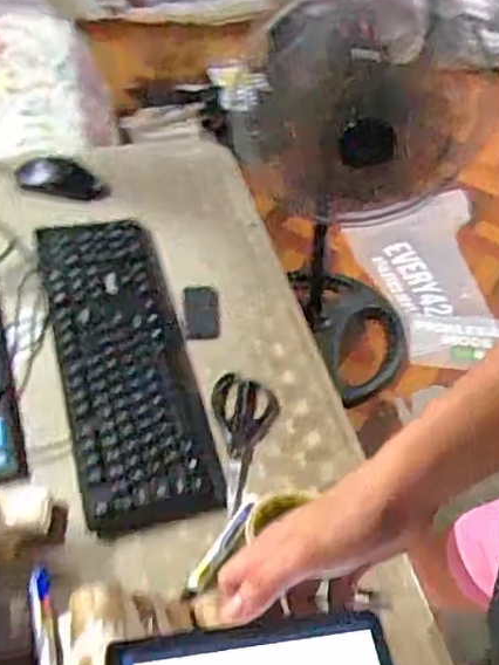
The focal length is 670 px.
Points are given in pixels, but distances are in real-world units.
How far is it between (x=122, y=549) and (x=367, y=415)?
123.6cm

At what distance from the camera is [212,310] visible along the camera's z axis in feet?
2.934

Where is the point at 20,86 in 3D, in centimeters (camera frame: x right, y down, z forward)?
(-39.2, -40.5, 139.1)

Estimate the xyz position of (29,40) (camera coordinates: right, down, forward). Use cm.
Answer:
(-40.4, -52.2, 152.0)

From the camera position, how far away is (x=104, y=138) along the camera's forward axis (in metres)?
1.426

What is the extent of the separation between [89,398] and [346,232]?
1.537m

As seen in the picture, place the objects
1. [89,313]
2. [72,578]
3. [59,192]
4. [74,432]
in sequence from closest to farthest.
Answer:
[72,578], [74,432], [89,313], [59,192]

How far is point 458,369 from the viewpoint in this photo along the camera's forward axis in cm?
194.1

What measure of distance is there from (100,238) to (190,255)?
11.7 centimetres

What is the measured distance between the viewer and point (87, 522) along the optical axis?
2.220 ft

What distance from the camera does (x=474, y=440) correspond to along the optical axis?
13.73 inches

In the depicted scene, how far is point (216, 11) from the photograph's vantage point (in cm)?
272.9

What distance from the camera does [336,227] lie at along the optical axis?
2.189m

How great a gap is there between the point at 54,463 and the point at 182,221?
0.427 meters

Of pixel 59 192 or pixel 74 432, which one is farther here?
pixel 59 192

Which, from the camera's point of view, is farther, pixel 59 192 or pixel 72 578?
pixel 59 192

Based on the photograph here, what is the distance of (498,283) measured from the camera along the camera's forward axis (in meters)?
2.243

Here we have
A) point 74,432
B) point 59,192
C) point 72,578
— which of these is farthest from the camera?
point 59,192

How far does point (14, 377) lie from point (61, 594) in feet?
0.921

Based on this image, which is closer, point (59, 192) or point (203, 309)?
point (203, 309)

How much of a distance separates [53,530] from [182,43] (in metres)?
2.248

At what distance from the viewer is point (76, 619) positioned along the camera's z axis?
19.76 inches

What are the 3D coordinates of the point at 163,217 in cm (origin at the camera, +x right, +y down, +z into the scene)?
(-11.2, -14.3, 101.6)
